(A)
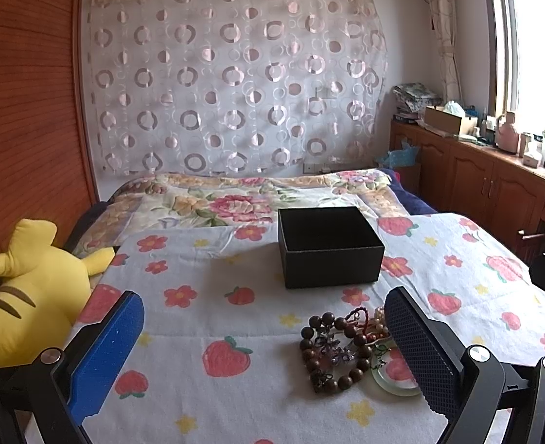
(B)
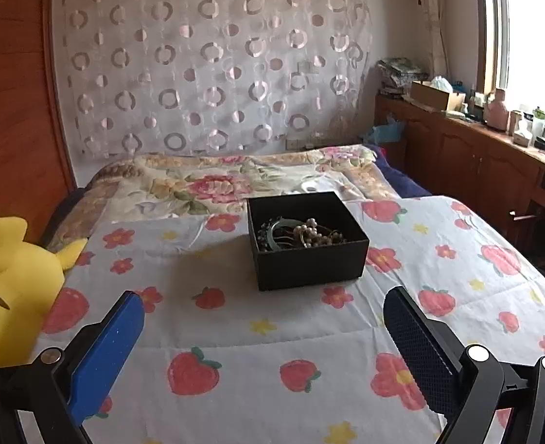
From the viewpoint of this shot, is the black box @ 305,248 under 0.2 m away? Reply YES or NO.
NO
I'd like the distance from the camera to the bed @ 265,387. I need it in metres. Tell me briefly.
Approximately 0.23 m.
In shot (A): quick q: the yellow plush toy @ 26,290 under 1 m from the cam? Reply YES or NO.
YES
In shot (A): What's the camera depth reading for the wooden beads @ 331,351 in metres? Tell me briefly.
It's about 0.27 m away.
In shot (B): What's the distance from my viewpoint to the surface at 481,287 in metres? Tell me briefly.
0.32 m, roughly.
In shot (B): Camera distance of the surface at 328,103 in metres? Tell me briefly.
Roughly 2.12 m from the viewpoint.
